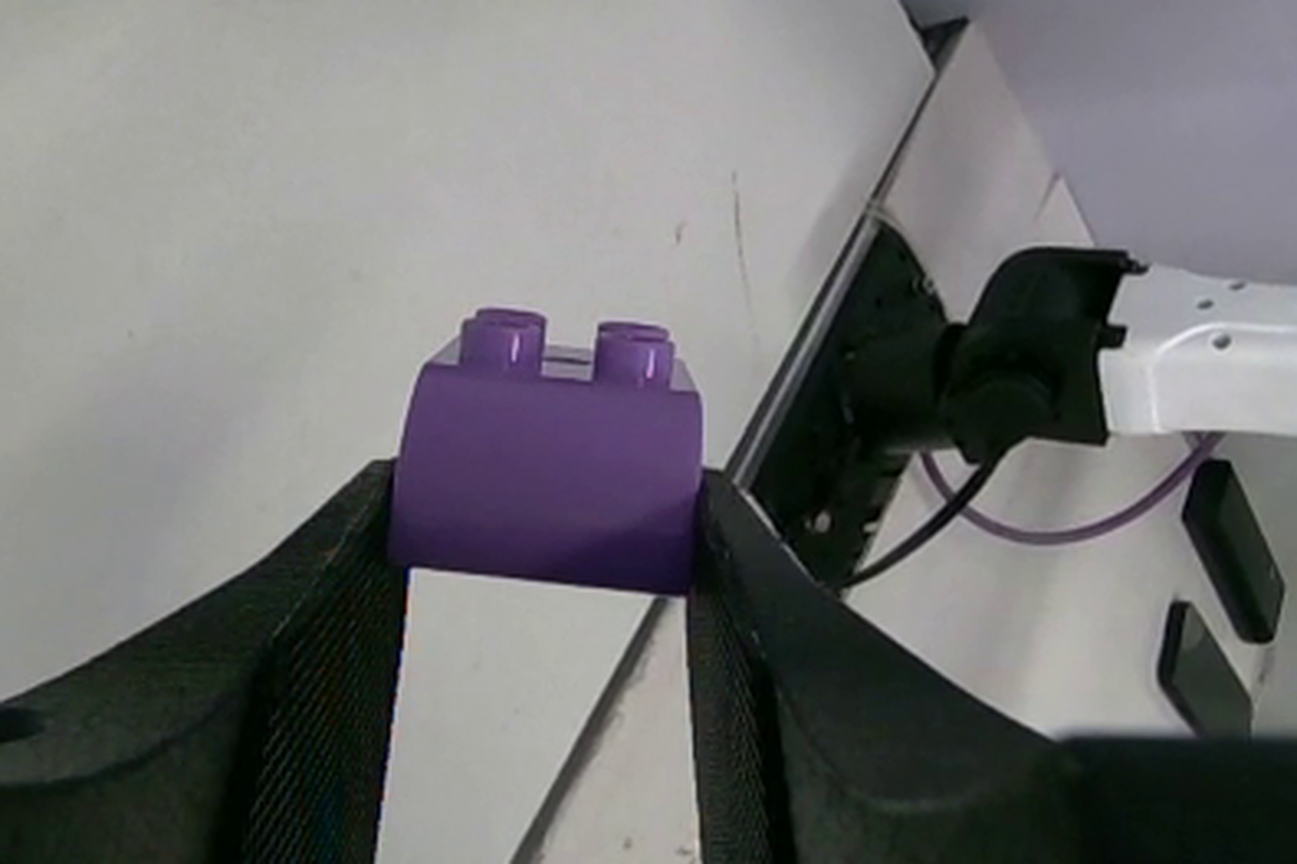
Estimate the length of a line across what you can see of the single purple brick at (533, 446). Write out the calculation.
Physical size ~ 3.0 cm
Opposite edges: (405, 432), (702, 465)
Size in the image = sqrt((702 - 405)**2 + (465 - 432)**2) = 299 px
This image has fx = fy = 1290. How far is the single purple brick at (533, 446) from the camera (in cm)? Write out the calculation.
Distance = focal length * physical size / size in the image = 1290 * 3.0 / 299 = 12.9 cm
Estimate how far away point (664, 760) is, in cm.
54.0
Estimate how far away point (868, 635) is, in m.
0.095
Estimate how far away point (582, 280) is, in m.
0.551
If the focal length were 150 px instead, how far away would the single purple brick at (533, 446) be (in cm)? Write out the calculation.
Distance = focal length * physical size / size in the image = 150 * 3.0 / 299 = 1.5 cm
